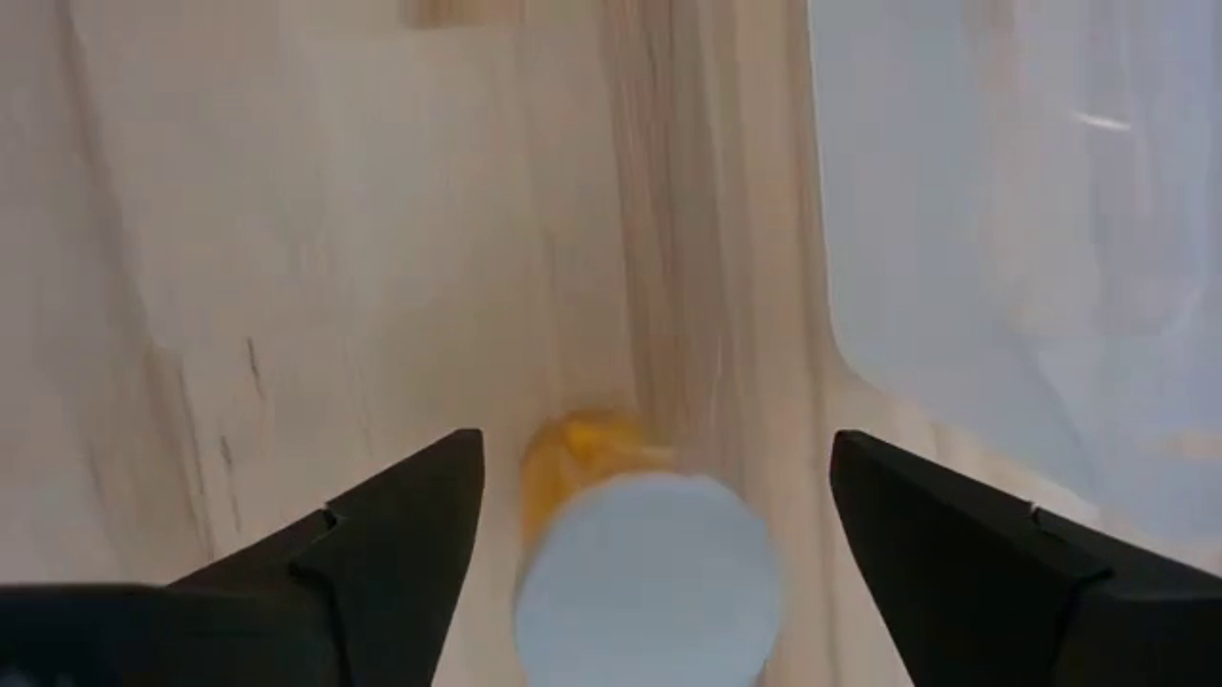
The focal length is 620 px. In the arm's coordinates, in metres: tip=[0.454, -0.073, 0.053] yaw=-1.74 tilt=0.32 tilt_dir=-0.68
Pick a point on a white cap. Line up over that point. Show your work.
White cap: at (650, 571)
Going straight down, the gripper lands at: (666, 452)
Error right in the image ~ -0.010 m
Error up in the image ~ -0.009 m
Image right, in the arm's axes = (cos(yaw), sin(yaw)) = (cos(-1.74), sin(-1.74)) = (-0.168, -0.986)
Image up, in the arm's axes = (-sin(yaw), cos(yaw)) = (0.986, -0.168)
Move = error right * image right + error up * image up = -0.010 * (-0.168, -0.986) + (-0.009) * (0.986, -0.168) = (-0.007, 0.011) m
Goal = tip + move = (0.454, -0.073) + (-0.007, 0.011) = (0.447, -0.062) m
Length of the move = sqrt((-0.007)**2 + 0.011**2) = 0.013 m
Lined up before moving (within 0.02 m)? 0.013 < 0.02, so yes
